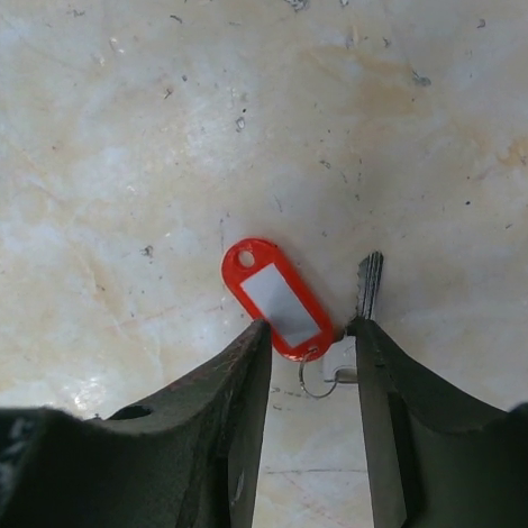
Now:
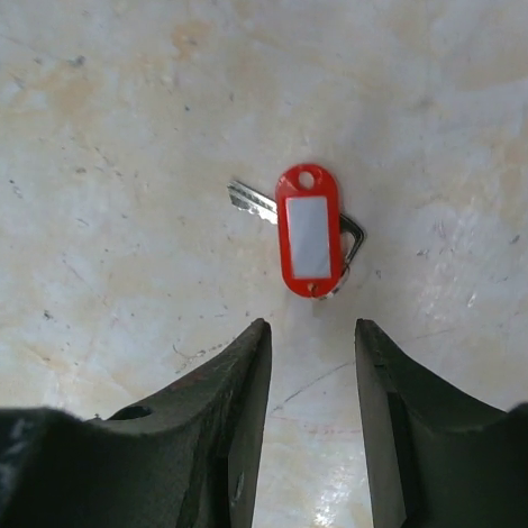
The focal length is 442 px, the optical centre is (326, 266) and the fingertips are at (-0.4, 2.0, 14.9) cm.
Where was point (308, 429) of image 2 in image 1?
[304, 501]
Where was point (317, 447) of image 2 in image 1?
[298, 518]
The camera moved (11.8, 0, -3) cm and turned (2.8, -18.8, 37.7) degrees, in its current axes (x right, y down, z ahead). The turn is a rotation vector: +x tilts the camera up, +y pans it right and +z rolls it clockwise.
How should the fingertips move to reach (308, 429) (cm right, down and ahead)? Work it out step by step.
Match in image 1: (304, 501)
Lens distortion: small
Corrected for the turn = (304, 501) rotated by (-2.8, 18.8, -37.7) degrees = (623, 463)
Disparity in x = 623 - 308 = 315 px
Pixels from centre = 623 - 326 = 297 px
Depth = (focal length * move right - pixels from centre * move ahead) / disparity = (442 * 11.8 - 297 * (-3)) / 315 = (5215.6 - (-891)) / 315 = 6106.6 / 315 = 19.4 cm
Right of the camera = (x - centre x) * depth / focal length = (308 - 326) * 19.4 / 442 = -0.8 cm
Down from the camera = (y - centre y) * depth / focal length = (429 - 266) * 19.4 / 442 = 7.2 cm
From the fingertips = (right, down, depth) - fingertips = (-0.8, 7.2, 19.4) - (-0.4, 2.0, 14.9) = (-0.4, 5.2, 4.5) cm
Is that point where the fingertips would close? no
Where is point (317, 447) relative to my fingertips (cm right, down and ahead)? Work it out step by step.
Match in image 1: (298, 518)
Lens distortion: small
Corrected for the turn = (298, 518) rotated by (-2.8, 18.8, -37.7) degrees = (630, 482)
Disparity in x = 630 - 317 = 313 px
Pixels from centre = 630 - 326 = 304 px
Depth = (focal length * move right - pixels from centre * move ahead) / disparity = (442 * 11.8 - 304 * (-3)) / 313 = (5215.6 - (-912)) / 313 = 6127.6 / 313 = 19.6 cm
Right of the camera = (x - centre x) * depth / focal length = (317 - 326) * 19.6 / 442 = -0.4 cm
Down from the camera = (y - centre y) * depth / focal length = (447 - 266) * 19.6 / 442 = 8.0 cm
From the fingertips = (right, down, depth) - fingertips = (-0.4, 8.0, 19.6) - (-0.4, 2.0, 14.9) = (0.0, 6.0, 4.7) cm
Is that point where the fingertips would close? no
